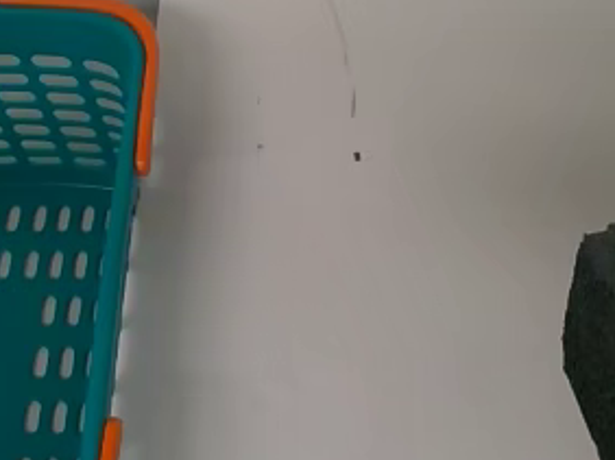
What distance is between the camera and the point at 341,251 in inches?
18.80

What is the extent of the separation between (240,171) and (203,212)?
0.110ft

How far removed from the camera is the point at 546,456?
1.418ft

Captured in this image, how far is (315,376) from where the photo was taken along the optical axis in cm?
44.9

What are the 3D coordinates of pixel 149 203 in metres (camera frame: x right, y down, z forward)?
(-0.091, -0.015, 0.490)

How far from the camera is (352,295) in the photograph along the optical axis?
0.467 metres

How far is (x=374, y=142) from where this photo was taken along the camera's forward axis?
505mm

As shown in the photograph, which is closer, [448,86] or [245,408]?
[245,408]

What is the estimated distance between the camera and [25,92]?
22.12 inches

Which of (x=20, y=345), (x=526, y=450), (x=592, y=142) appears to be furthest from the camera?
(x=20, y=345)

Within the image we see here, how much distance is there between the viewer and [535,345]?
0.455 metres

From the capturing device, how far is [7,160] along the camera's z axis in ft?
2.055

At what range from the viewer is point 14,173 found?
0.638m

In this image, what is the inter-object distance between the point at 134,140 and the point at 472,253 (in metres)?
0.194

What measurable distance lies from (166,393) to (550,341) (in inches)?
8.02

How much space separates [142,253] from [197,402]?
0.089 m

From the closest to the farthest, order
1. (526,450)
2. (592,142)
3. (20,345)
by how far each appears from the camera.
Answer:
1. (526,450)
2. (592,142)
3. (20,345)

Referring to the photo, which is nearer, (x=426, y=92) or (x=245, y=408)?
(x=245, y=408)

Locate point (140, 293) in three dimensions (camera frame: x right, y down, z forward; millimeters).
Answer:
(-91, 34, 467)

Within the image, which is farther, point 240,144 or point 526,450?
point 240,144

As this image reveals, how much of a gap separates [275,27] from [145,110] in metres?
0.134

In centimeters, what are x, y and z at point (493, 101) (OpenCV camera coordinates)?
(11.4, -7.9, 51.6)
